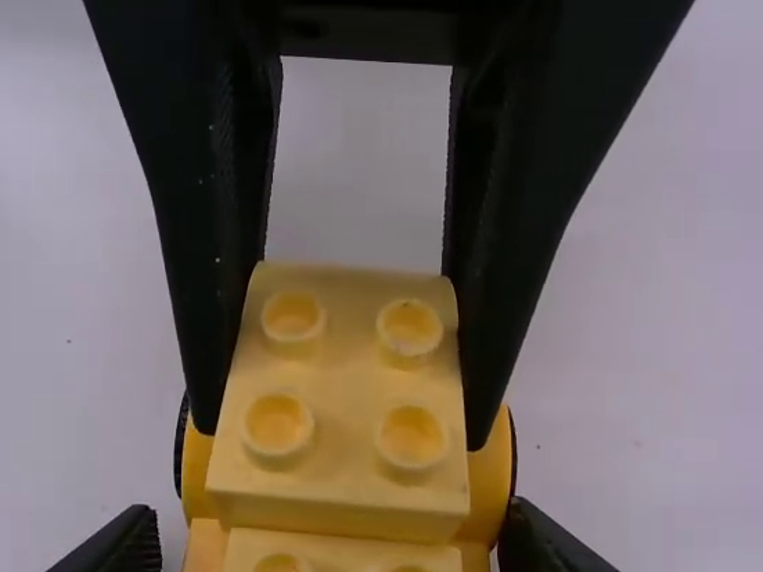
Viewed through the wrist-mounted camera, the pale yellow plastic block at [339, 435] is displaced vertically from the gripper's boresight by 30 mm up.
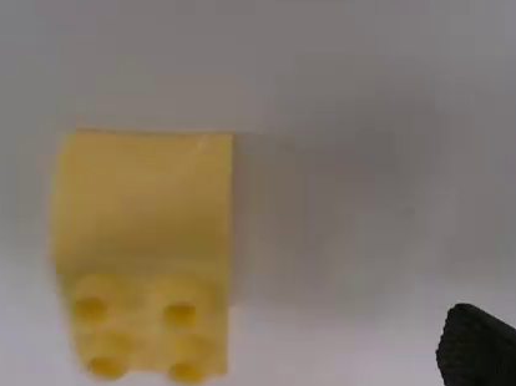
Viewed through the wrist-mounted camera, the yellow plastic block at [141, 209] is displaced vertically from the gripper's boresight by 27 mm up.
